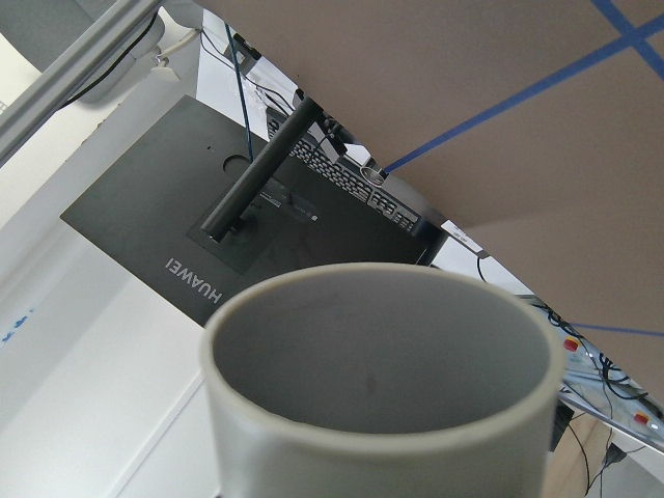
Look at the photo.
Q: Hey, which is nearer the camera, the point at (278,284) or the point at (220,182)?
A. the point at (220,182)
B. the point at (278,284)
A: B.
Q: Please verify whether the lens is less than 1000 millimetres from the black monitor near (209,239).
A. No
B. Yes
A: B.
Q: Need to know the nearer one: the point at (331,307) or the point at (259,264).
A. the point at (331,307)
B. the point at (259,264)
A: A.
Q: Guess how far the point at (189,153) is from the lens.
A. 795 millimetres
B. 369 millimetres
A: A.
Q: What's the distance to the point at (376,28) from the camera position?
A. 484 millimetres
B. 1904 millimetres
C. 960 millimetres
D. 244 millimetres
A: A.
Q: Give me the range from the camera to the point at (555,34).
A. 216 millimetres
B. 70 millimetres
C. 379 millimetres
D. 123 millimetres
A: C.
